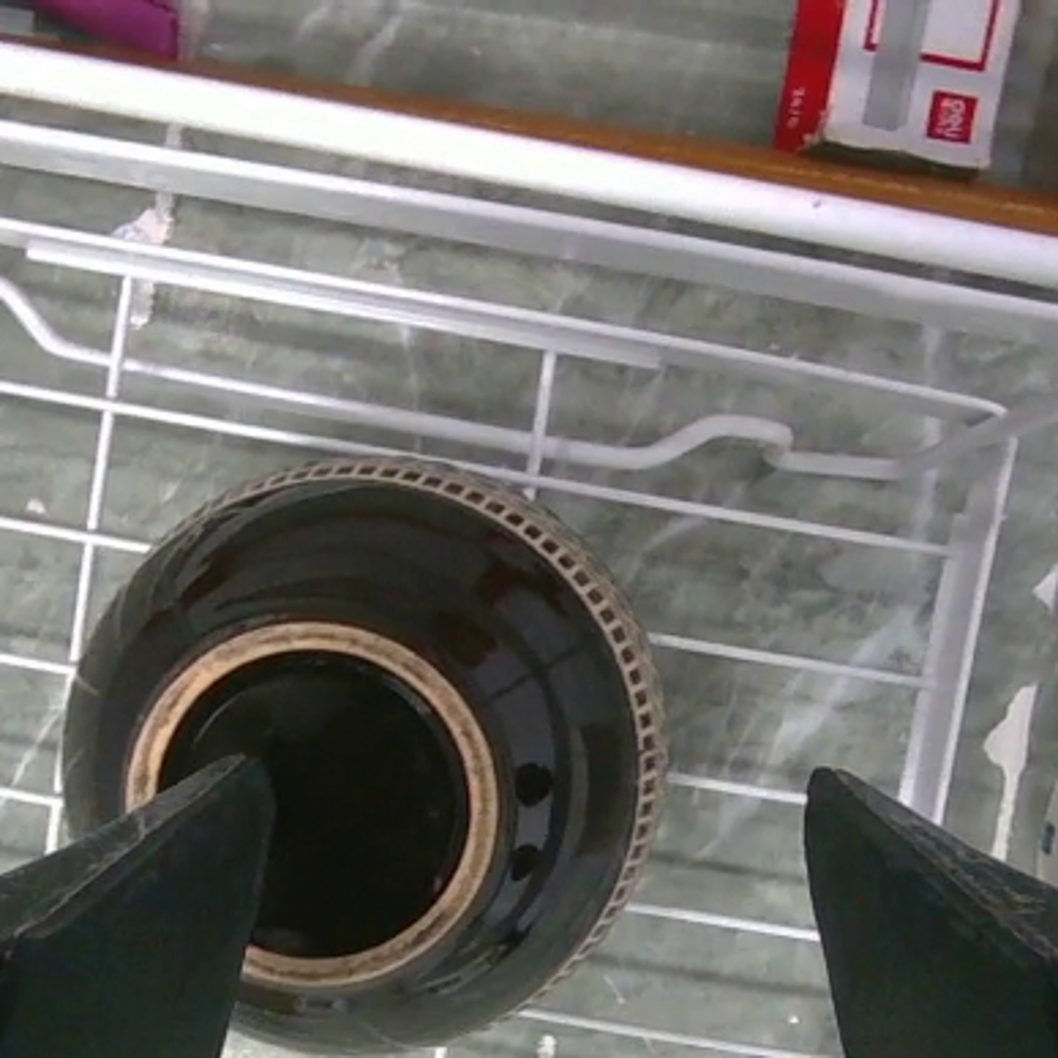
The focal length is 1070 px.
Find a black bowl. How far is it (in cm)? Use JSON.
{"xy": [388, 628], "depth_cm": 15.6}
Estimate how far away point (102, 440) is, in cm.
25.4
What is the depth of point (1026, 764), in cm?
25.7
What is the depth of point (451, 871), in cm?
15.6
